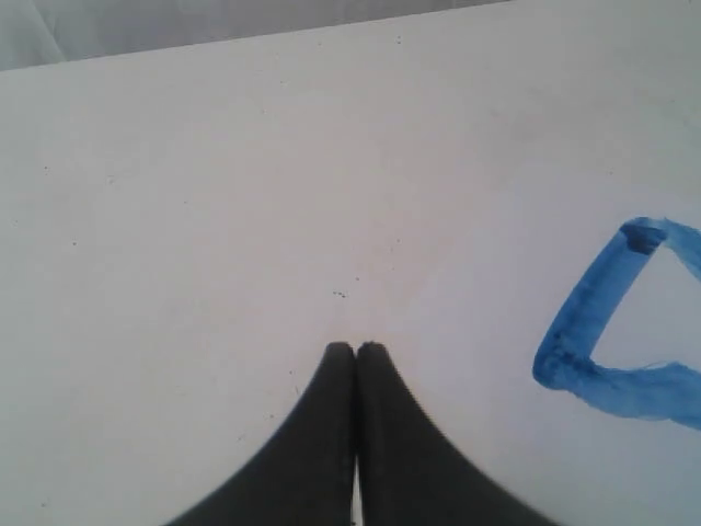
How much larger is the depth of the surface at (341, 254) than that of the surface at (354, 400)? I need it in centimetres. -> That's about 26.5 cm.
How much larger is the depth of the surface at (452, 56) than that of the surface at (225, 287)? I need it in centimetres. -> That's about 23.2 cm.
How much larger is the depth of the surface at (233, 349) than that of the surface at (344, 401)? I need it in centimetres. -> That's about 21.8 cm.
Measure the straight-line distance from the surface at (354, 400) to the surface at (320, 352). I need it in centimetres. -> About 21.0 cm apart.
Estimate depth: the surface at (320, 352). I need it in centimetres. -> About 29.8 cm from the camera.
